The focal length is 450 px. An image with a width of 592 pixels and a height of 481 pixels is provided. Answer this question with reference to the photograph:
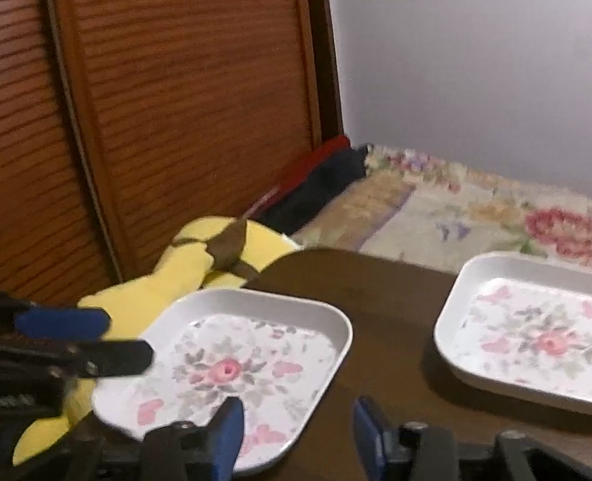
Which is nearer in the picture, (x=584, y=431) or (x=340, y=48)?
(x=584, y=431)

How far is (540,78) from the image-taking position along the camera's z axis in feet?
5.475

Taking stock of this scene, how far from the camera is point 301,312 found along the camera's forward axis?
0.314 meters

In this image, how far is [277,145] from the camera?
1.162 meters

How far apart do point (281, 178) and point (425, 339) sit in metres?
0.940

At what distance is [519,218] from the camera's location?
40.94 inches

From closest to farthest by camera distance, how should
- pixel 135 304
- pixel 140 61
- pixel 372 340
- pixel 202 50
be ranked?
pixel 372 340 → pixel 135 304 → pixel 140 61 → pixel 202 50

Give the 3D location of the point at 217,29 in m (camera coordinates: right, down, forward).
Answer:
(-0.173, -0.477, 0.906)

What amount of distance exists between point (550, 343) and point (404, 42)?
6.626 feet

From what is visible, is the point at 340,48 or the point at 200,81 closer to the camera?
the point at 200,81

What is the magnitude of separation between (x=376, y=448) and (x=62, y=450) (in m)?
0.069

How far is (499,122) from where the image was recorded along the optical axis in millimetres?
1875

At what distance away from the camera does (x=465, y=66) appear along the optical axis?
185.1 centimetres

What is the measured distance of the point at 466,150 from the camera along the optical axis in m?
2.029

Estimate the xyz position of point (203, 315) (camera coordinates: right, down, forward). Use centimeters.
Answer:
(-7.2, 5.7, 33.8)

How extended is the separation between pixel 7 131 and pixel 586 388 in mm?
807

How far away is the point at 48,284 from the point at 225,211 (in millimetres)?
456

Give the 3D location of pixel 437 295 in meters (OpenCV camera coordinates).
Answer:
(0.114, 0.043, 0.344)

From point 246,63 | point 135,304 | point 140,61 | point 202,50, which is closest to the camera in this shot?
point 135,304

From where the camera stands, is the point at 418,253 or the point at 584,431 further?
the point at 418,253

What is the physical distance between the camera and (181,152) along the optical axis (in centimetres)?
89.9

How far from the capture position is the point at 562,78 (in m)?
1.611

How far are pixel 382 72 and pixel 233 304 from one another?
2040 mm
